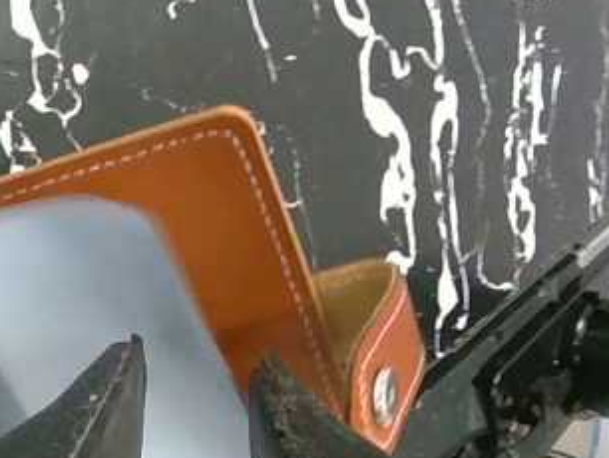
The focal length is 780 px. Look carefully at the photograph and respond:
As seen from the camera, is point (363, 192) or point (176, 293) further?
point (363, 192)

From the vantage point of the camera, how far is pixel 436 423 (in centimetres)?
33.6

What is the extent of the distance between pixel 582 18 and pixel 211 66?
0.277m

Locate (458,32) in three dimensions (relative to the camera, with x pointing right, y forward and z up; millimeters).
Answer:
(60, 326, 78)

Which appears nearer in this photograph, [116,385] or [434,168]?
[116,385]

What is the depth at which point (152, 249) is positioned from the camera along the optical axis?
0.136 meters

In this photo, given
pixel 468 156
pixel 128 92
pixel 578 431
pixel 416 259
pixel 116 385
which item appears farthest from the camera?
pixel 578 431

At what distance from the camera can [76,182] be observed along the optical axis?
0.136 m

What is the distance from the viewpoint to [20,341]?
0.492 ft

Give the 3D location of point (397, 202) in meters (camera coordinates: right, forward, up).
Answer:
(0.033, 0.297, 0.010)

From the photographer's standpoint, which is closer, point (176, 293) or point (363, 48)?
point (176, 293)

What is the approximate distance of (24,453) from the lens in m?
0.089

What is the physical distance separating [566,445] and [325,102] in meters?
0.269

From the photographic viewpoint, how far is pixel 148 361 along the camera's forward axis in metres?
0.147

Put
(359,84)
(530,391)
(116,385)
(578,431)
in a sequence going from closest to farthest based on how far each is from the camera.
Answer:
(116,385) → (359,84) → (530,391) → (578,431)

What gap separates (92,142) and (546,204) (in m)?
0.280

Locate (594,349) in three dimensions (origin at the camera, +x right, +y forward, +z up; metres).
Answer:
(0.144, 0.408, -0.061)

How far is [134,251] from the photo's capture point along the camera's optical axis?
136 mm

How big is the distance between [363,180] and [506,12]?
0.130 meters

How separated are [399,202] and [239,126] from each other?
0.174 meters

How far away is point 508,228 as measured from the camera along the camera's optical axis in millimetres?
376

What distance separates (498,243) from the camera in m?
0.367
